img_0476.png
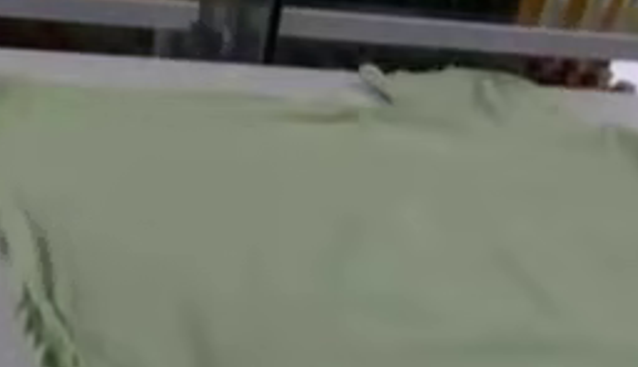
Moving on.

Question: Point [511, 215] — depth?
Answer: Depth: 54.8cm.

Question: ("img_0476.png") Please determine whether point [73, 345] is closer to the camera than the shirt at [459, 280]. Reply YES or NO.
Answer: YES

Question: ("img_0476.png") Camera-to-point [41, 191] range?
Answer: That's 43.8cm.

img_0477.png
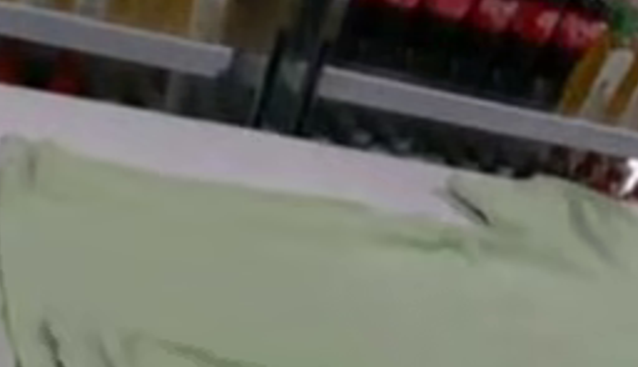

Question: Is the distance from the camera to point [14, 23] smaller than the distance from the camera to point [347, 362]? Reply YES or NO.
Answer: NO

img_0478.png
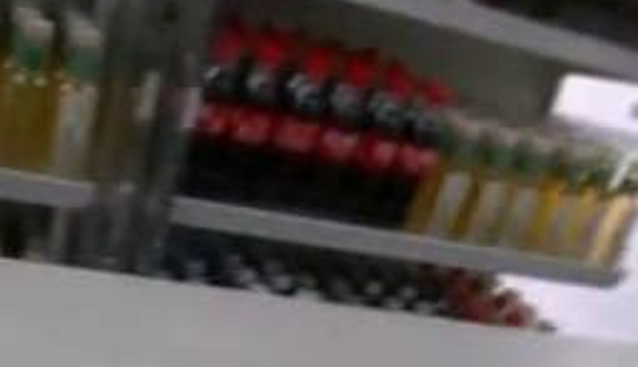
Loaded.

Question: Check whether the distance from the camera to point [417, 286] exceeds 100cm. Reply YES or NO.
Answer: YES

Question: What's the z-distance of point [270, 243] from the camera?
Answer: Close to 149.7cm.

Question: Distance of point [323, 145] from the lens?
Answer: It's 127.0cm away.

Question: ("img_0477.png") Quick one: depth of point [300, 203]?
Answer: Its depth is about 50.3cm.

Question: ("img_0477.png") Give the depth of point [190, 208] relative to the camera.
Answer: The depth is 45.1cm.

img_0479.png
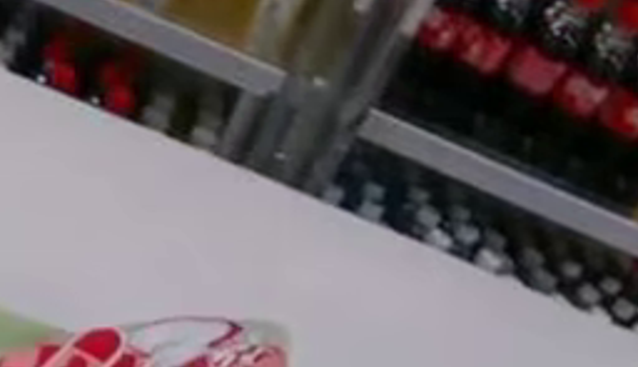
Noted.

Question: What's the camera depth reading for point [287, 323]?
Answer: That's 44.7cm.

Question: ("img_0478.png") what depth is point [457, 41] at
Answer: I'd estimate 170.9cm.

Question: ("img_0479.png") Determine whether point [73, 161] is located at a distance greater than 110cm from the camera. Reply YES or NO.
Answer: NO

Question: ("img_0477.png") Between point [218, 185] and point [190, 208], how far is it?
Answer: 3.9cm or so.

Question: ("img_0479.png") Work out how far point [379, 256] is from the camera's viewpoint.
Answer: About 56.9cm from the camera.

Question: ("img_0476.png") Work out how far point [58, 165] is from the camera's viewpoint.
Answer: About 46.6cm.

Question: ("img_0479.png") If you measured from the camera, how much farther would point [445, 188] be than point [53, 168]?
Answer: by 89.3cm

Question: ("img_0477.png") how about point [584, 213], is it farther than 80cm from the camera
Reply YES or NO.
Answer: NO

